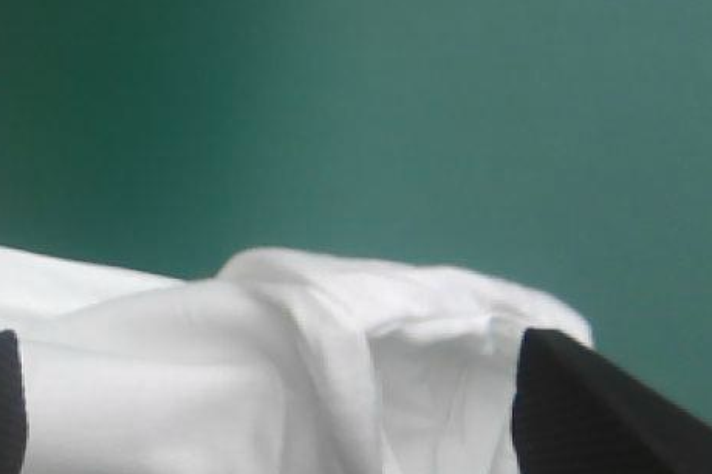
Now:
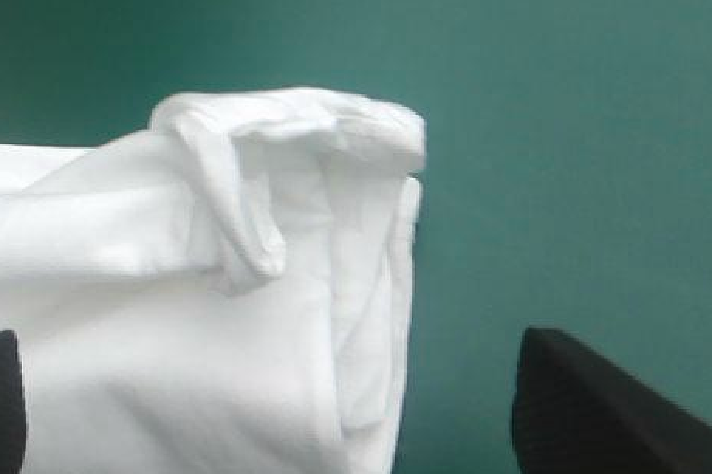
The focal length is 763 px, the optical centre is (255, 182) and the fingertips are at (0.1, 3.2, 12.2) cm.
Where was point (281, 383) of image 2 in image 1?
out of view
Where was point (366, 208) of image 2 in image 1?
[470, 409]
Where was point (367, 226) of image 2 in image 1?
[471, 435]
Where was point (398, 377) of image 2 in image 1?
out of view
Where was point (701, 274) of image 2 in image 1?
out of view
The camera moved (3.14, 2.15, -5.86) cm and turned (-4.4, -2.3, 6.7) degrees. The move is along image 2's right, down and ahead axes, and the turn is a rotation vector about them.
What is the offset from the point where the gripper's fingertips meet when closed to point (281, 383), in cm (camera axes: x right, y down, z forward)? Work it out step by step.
Match in image 1: out of view, so can't triangulate
Depth ≈ 22.7 cm
Right of the camera = (x - centre x) · depth / focal length = (281 - 255) · 22.7 / 763 = 0.8 cm
Down from the camera = (y - centre y) · depth / focal length = (383 - 182) · 22.7 / 763 = 6.0 cm
Offset = (right, down, depth) - fingertips = (0.8, 6.0, 22.7) - (0.1, 3.2, 12.2) = (0.7, 2.8, 10.5) cm
Between the fingers? no
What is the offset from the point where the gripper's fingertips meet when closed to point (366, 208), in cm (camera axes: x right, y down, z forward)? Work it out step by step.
Match in image 1: (470, 409)
Lens distortion: small
Corrected for the turn = (470, 409) rotated by (4.4, 2.3, -6.7) degrees = (521, 321)
Parallax in x = 521 - 366 = 155 px
Pixels from centre = 521 - 255 = 266 px
Depth = (focal length · move right - pixels from centre · move ahead) / parallax = (763 · 3.14 - 266 · (-5.86)) / 155 = (2395.82 - (-1558.76)) / 155 = 3954.58 / 155 = 25.5 cm
Right of the camera = (x - centre x) · depth / focal length = (366 - 255) · 25.5 / 763 = 3.7 cm
Down from the camera = (y - centre y) · depth / focal length = (208 - 182) · 25.5 / 763 = 0.9 cm
Offset = (right, down, depth) - fingertips = (3.7, 0.9, 25.5) - (0.1, 3.2, 12.2) = (3.6, -2.3, 13.3) cm
Between the fingers? no
